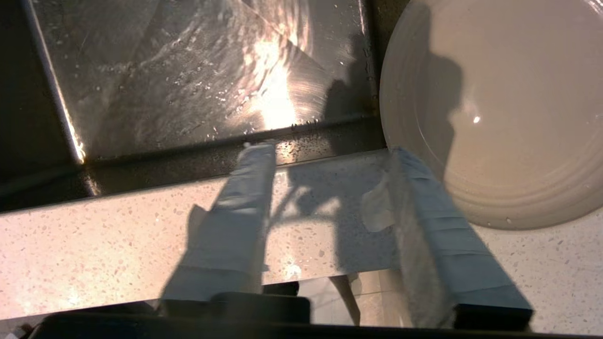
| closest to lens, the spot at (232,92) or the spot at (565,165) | the spot at (565,165) |
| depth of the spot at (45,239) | 0.27 m |
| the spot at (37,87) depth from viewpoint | 0.44 m |
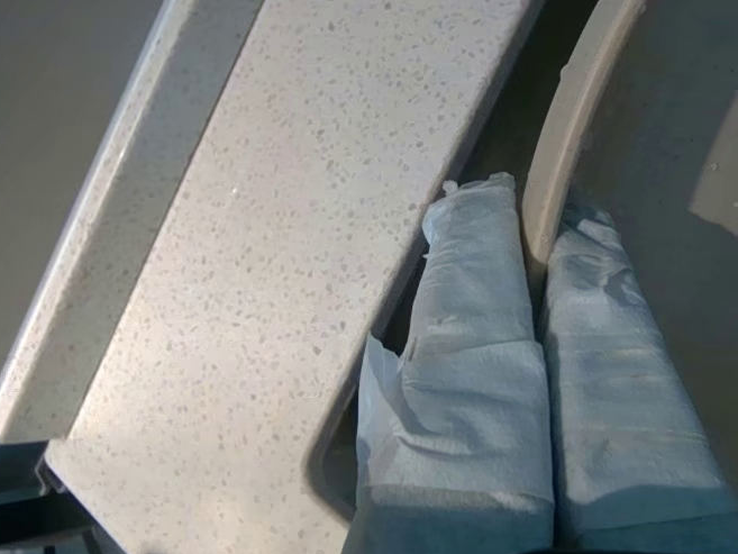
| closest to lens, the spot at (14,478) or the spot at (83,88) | the spot at (83,88) |
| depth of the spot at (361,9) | 0.36 m |
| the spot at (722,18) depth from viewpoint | 0.12 m |
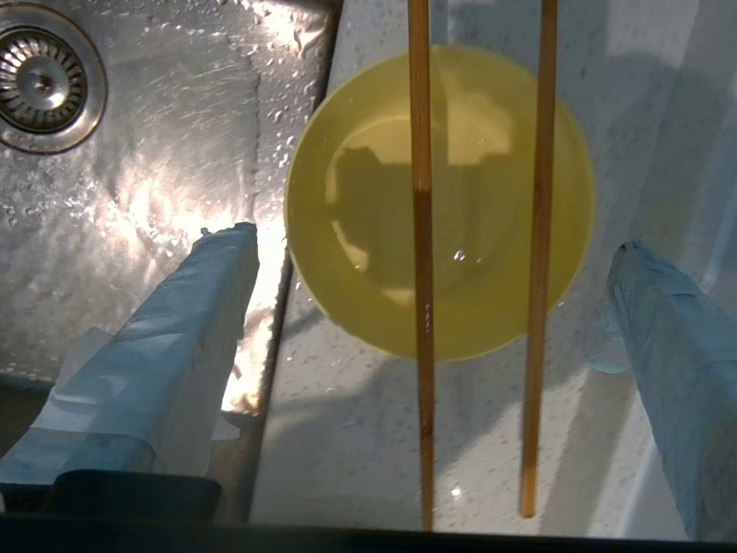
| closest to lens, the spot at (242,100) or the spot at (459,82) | the spot at (459,82) |
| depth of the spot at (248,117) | 0.43 m |
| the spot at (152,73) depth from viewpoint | 0.42 m |
